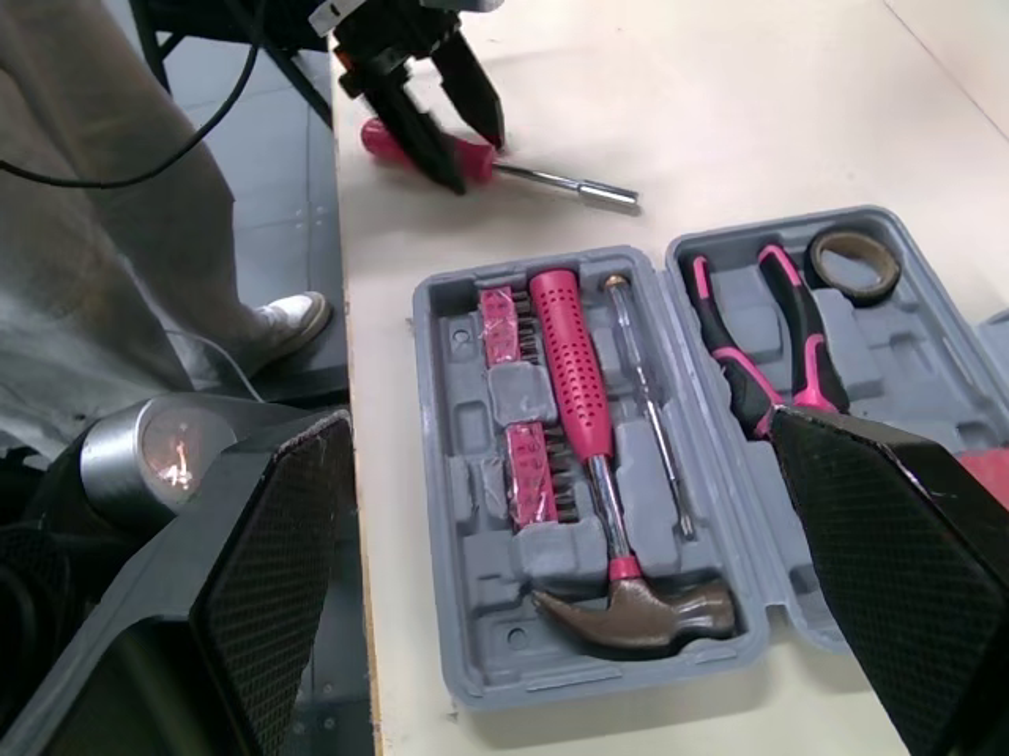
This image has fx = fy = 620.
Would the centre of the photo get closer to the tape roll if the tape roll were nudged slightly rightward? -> no
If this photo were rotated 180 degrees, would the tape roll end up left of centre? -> yes
